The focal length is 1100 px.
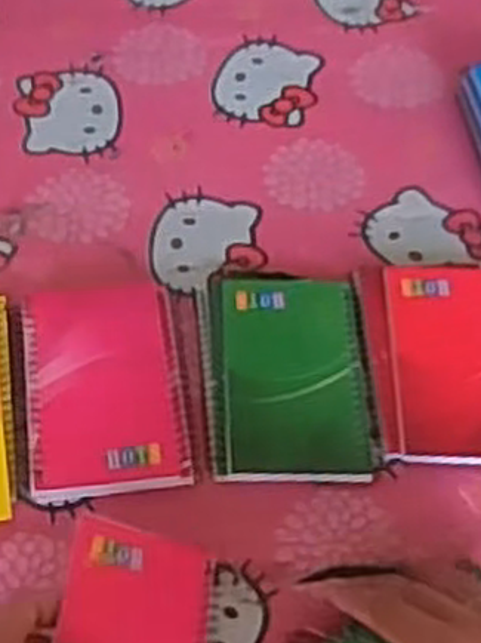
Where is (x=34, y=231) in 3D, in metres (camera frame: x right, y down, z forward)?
(-0.134, -0.058, 0.711)

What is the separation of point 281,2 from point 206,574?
0.46 m

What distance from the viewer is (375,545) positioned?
612 millimetres

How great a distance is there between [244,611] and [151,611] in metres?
0.05

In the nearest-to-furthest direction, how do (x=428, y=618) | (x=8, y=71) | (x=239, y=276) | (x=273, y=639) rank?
(x=428, y=618)
(x=273, y=639)
(x=239, y=276)
(x=8, y=71)

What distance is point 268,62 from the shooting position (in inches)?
31.83

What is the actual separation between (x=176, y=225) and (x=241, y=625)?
267 millimetres

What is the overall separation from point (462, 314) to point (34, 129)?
1.048 ft

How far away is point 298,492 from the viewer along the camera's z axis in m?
0.62

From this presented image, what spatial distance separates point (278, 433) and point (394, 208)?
0.19 m

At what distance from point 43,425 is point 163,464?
2.81 inches

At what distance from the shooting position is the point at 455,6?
0.85m

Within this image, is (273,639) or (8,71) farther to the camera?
(8,71)

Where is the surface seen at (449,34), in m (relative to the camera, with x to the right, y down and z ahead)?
(0.158, -0.218, 0.838)

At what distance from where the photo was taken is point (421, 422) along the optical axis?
644mm

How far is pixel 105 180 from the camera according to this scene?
0.74 m

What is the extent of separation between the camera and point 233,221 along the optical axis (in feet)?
2.39

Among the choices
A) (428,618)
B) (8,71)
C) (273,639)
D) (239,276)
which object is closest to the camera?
(428,618)

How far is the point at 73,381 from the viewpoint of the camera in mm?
631

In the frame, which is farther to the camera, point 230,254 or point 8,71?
point 8,71

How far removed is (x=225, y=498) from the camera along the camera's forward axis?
2.030 feet

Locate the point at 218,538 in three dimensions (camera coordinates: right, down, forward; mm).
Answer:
(-13, 119, 609)
